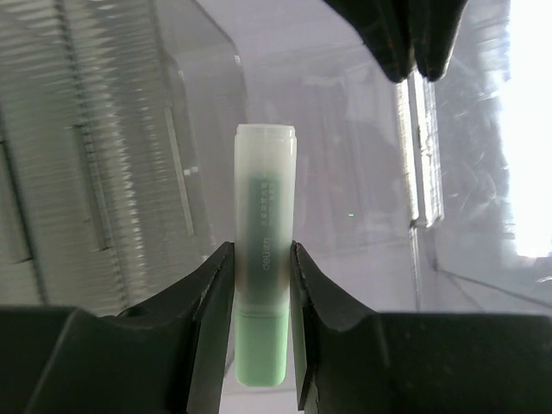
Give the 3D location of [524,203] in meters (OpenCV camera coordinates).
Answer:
(0.272, -0.009, 0.365)

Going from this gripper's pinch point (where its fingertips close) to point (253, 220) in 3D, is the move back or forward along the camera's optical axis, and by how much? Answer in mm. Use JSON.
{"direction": "back", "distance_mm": 19}

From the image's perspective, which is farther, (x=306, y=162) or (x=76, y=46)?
(x=306, y=162)

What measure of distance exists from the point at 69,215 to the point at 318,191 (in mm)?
229

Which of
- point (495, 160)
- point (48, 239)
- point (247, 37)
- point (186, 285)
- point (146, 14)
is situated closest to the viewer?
point (186, 285)

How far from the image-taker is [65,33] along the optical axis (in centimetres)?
17.4

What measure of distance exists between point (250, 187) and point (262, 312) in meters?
0.050

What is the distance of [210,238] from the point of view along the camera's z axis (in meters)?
0.364

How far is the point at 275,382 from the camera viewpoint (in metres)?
0.141

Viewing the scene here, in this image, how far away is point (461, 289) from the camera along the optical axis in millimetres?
389

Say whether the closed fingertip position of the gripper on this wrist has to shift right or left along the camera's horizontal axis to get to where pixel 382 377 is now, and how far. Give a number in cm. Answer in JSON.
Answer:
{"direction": "right", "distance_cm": 1.6}

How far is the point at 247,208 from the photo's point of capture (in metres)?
0.130

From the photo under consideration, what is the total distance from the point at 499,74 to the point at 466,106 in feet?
0.147

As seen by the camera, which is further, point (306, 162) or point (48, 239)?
point (306, 162)

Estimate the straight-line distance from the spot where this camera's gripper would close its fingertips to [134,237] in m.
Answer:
0.078

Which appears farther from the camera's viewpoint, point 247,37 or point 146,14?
point 247,37

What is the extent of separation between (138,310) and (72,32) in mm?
170

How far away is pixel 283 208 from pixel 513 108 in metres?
0.354

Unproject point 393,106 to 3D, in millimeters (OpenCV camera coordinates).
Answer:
(118, -106, 336)

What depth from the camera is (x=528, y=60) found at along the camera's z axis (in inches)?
13.67

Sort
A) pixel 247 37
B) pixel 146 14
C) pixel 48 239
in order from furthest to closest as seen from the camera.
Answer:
pixel 247 37
pixel 48 239
pixel 146 14

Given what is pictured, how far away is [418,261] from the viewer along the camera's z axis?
37.3 cm

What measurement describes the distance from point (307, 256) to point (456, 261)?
0.329 metres

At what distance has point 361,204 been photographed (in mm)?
346

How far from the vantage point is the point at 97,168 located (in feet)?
0.592

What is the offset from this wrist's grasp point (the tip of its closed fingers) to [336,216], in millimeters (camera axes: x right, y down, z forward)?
(69, -12, 200)

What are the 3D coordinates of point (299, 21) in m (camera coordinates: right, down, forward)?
(0.023, -0.190, 0.334)
